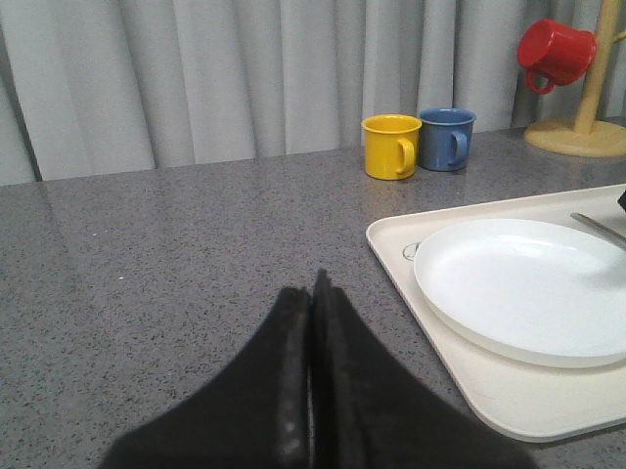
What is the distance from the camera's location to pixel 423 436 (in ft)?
0.206

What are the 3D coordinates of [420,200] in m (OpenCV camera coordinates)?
(0.129, -0.015, 0.581)

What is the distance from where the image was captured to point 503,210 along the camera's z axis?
0.542 meters

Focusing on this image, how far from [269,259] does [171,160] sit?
325mm

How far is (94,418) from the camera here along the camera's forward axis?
1.025 feet

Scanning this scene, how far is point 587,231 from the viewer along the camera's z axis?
498 mm

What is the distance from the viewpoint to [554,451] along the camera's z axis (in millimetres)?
277

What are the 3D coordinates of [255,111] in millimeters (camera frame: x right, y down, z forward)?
(-87, -151, 717)

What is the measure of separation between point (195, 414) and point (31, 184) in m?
0.726

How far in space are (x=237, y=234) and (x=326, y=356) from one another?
1.441 ft

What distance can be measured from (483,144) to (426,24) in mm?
200

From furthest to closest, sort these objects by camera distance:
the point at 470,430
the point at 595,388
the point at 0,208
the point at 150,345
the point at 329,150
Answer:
the point at 329,150, the point at 0,208, the point at 150,345, the point at 595,388, the point at 470,430

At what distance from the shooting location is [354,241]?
1.638 ft

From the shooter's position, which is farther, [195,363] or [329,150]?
[329,150]

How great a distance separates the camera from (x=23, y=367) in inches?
14.05

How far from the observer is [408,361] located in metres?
0.345

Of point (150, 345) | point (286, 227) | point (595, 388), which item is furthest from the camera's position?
point (286, 227)

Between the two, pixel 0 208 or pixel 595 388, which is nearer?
pixel 595 388

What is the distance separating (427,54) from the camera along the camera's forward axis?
72.4 centimetres

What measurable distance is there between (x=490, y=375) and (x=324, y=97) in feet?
1.619

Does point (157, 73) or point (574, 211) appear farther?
point (157, 73)

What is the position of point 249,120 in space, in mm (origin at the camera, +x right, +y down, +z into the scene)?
(-95, -137, 713)

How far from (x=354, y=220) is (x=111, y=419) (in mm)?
317
